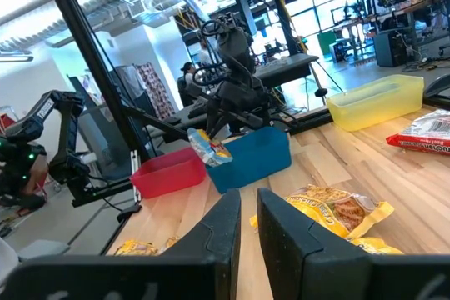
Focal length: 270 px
> For a narrow frame that holds only half the photo, left or right, which half should go in so the yellow packet at x=342, y=211 is excluded?
left
> If one sentence says the yellow packet at x=342, y=211 is not left of centre and another says the yellow packet at x=342, y=211 is not right of centre, which sentence is wrong, the second or the first?
the second
